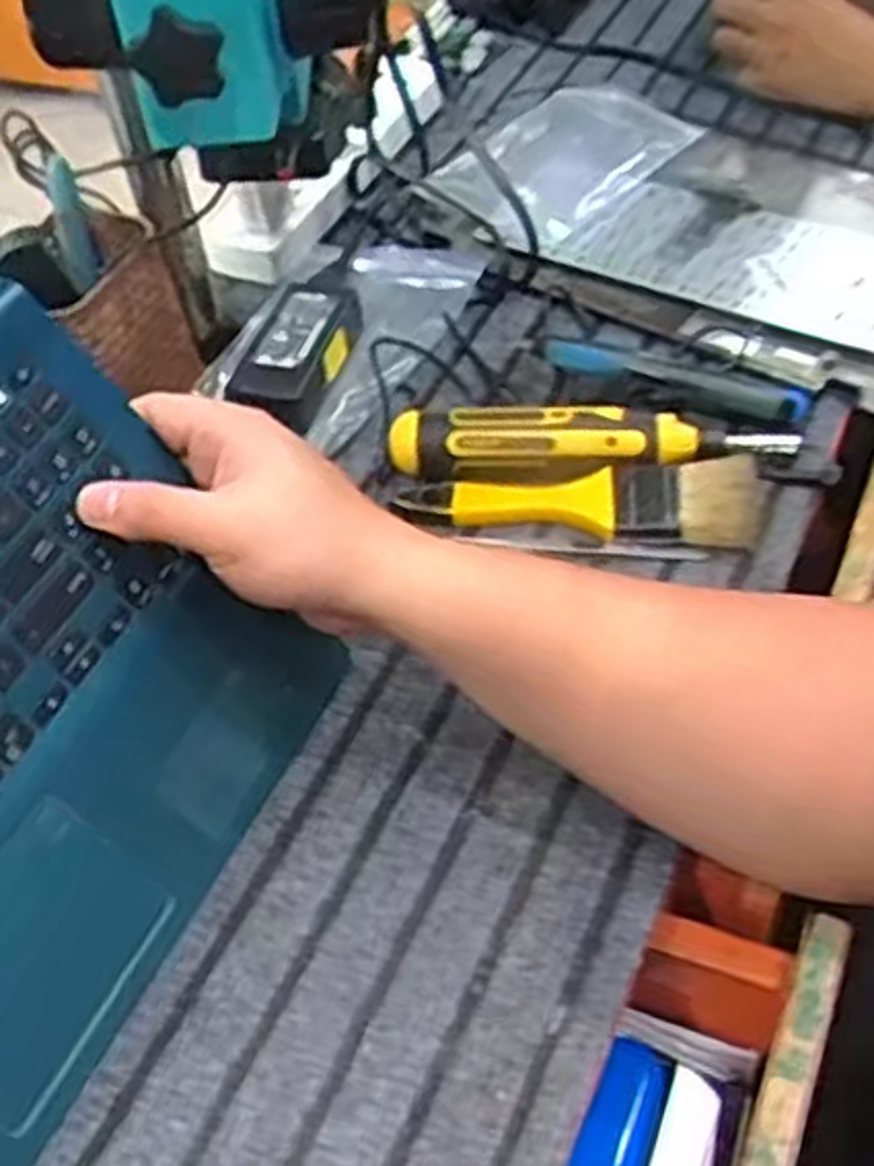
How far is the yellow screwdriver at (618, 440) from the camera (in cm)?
63.6
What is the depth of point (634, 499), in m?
0.621
